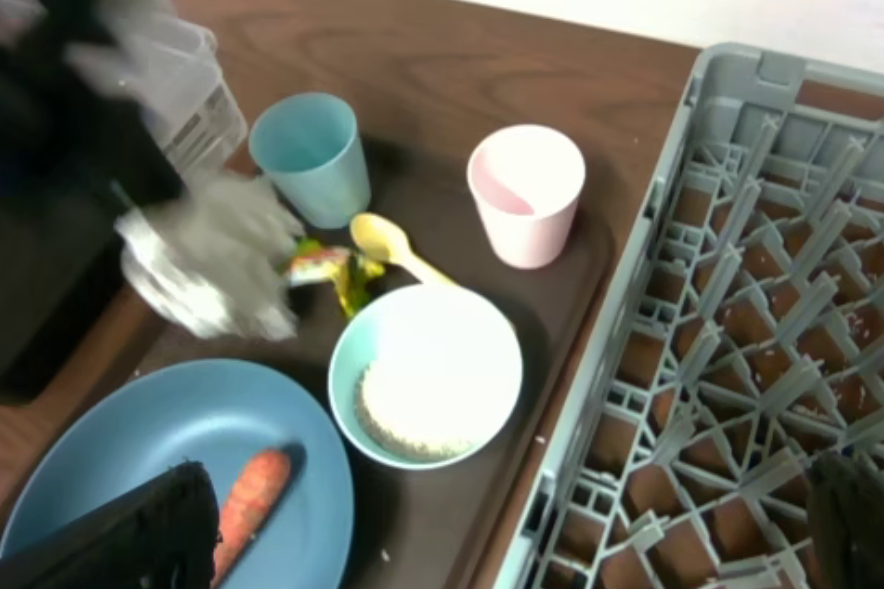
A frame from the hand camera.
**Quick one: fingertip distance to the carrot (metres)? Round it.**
0.32

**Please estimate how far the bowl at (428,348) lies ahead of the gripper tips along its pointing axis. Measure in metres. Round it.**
0.29

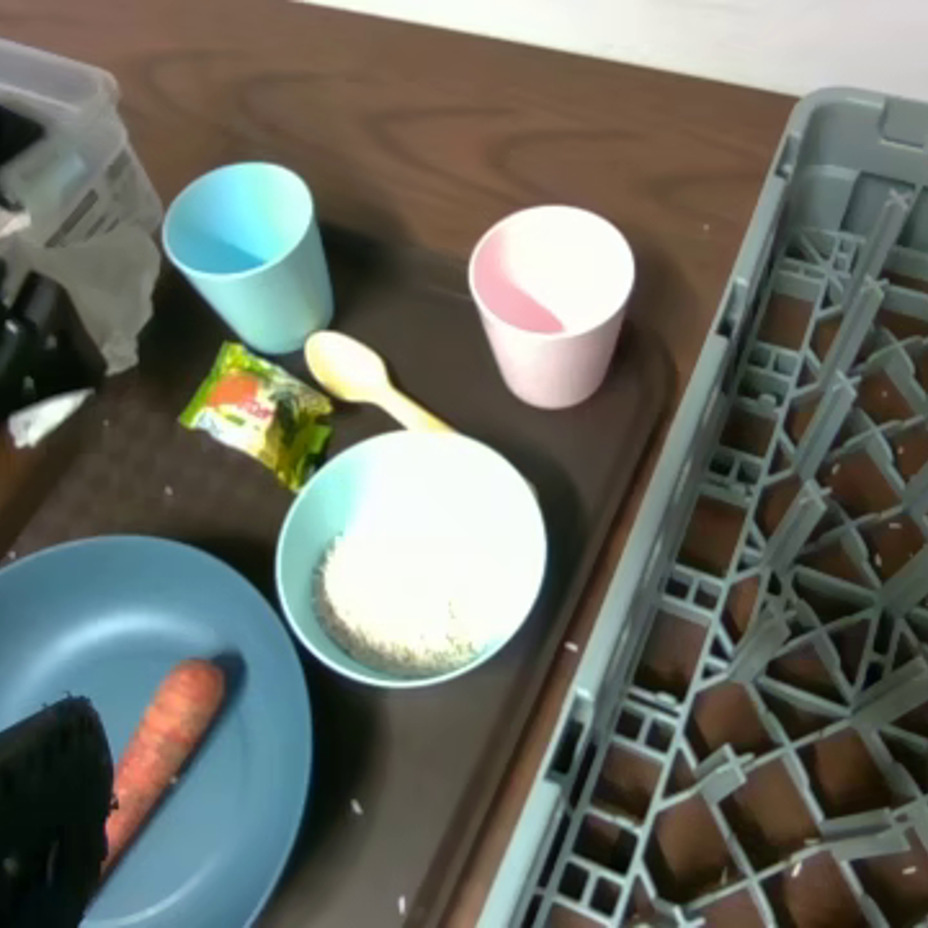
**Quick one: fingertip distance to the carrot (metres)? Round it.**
0.31

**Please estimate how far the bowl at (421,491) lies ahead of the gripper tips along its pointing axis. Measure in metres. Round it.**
0.30

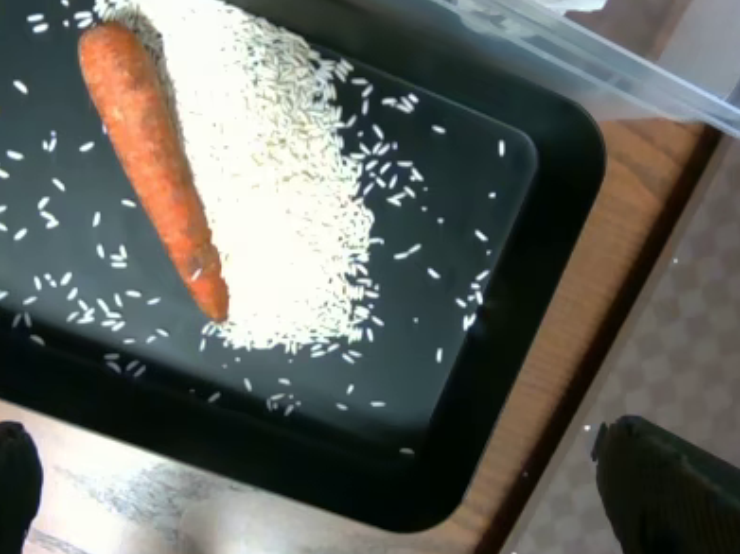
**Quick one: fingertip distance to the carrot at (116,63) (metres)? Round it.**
0.19

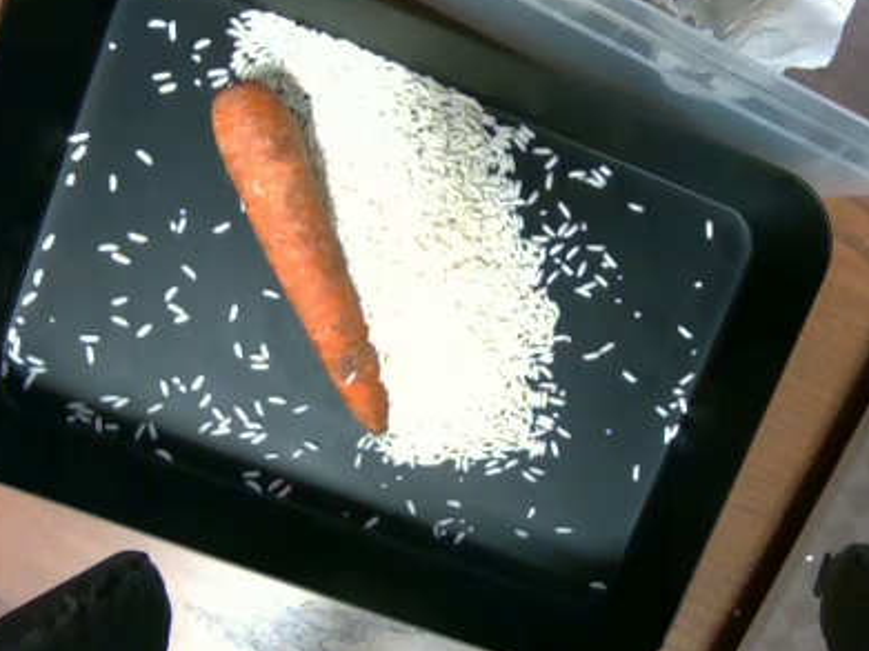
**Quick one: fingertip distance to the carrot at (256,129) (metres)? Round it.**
0.19

